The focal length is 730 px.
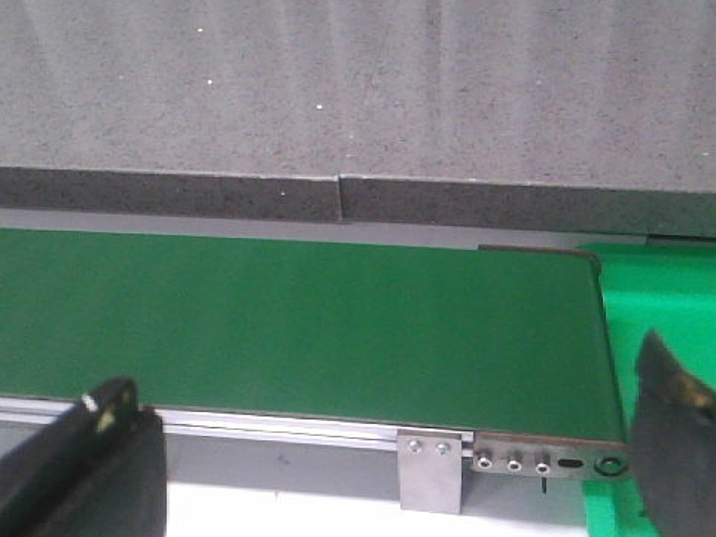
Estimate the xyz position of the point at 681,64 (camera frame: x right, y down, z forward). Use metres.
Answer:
(0.287, -0.181, 0.638)

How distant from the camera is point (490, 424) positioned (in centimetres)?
38.2

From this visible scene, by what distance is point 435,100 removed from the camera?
60.9 cm

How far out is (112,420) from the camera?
10.1cm

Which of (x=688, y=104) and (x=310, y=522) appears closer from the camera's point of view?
(x=310, y=522)

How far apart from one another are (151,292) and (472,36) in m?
0.42

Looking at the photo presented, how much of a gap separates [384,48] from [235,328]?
372 millimetres

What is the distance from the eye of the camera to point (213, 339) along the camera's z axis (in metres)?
0.44

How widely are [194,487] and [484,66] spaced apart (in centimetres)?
43.3

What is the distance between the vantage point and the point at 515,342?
42.4 centimetres

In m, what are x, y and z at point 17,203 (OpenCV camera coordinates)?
(-0.265, -0.052, 0.580)

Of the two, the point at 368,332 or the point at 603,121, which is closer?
the point at 368,332

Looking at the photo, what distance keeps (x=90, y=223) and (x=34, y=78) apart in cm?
19.8

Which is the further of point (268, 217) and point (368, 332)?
point (268, 217)

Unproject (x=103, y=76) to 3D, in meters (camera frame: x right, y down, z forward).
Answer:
(-0.236, -0.178, 0.680)

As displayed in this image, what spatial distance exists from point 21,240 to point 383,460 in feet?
0.96

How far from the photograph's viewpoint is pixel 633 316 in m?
0.53

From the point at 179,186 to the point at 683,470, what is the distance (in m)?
0.49

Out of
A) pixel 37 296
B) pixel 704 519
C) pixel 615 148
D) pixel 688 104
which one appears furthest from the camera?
pixel 688 104

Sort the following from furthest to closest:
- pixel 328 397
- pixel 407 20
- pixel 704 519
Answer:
pixel 407 20
pixel 328 397
pixel 704 519

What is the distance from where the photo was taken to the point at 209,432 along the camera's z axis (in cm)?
40.1

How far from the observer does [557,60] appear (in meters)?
0.66

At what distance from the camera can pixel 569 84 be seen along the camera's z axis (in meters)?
0.62
